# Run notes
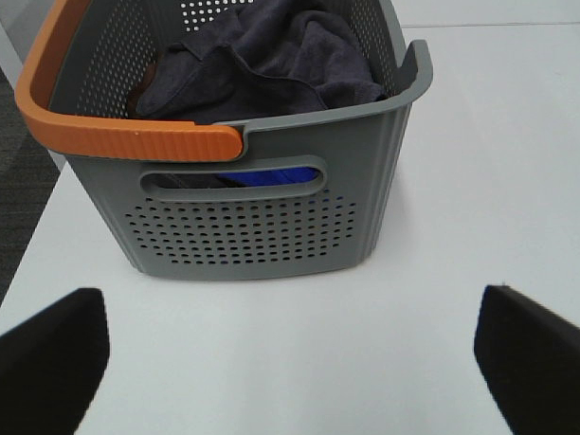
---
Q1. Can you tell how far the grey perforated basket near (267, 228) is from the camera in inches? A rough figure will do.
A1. 14 inches

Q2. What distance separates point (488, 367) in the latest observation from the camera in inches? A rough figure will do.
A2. 5 inches

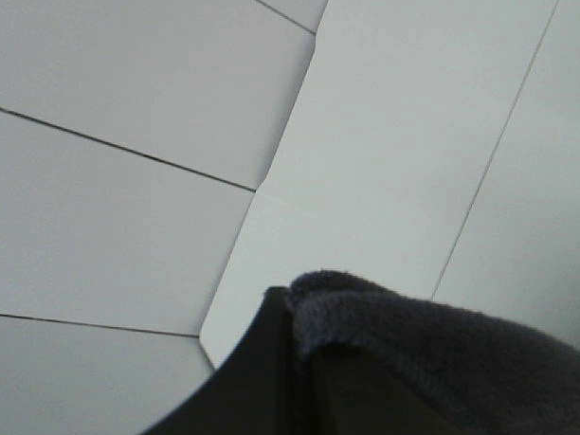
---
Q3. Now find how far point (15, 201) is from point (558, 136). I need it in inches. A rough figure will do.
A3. 37 inches

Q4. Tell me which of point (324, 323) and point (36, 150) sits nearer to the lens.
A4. point (324, 323)

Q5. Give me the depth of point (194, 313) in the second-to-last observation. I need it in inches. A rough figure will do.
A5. 16 inches

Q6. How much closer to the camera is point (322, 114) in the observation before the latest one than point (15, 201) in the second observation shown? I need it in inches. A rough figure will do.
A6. 26 inches

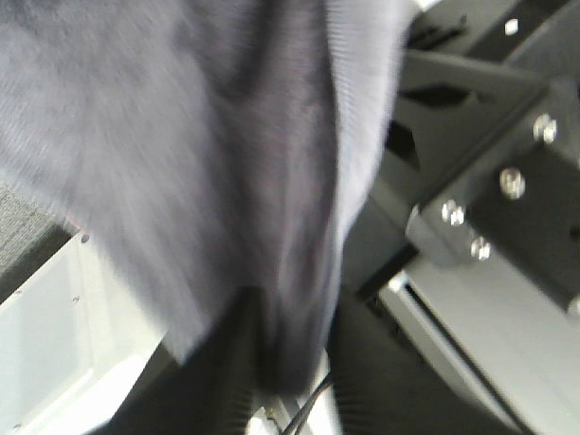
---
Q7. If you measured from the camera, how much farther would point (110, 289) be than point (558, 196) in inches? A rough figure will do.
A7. 23 inches

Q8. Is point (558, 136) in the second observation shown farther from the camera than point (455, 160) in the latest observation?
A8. yes

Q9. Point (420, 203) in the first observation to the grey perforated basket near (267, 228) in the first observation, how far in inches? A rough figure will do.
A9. 8 inches

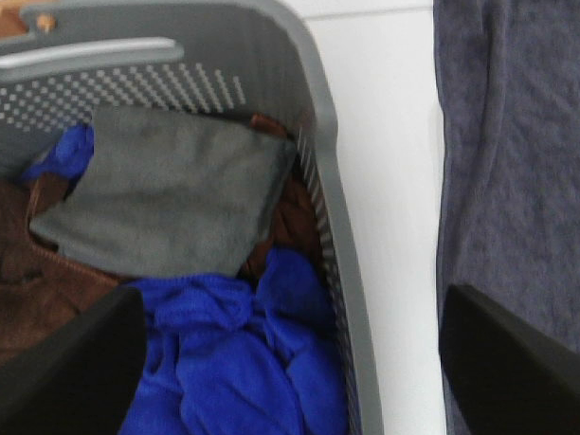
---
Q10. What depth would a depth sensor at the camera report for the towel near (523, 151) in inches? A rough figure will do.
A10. 16 inches

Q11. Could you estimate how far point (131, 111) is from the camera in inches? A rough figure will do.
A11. 14 inches

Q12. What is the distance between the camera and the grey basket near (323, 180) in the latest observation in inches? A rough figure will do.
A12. 10 inches

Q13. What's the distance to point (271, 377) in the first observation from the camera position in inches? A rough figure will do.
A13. 14 inches

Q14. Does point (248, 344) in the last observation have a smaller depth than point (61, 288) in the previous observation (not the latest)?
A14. yes

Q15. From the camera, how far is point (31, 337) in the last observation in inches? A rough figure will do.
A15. 14 inches

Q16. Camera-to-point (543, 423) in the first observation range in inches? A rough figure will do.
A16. 4 inches

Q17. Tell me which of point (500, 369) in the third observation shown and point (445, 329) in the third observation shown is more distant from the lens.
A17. point (445, 329) in the third observation shown

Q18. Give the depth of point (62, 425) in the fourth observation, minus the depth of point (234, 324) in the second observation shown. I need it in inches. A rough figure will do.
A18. -40 inches

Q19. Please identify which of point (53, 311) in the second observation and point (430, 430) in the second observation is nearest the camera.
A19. point (430, 430) in the second observation

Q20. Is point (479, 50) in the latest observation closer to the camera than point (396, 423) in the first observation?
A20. no

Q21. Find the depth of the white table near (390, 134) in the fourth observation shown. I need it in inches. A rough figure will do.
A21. 16 inches

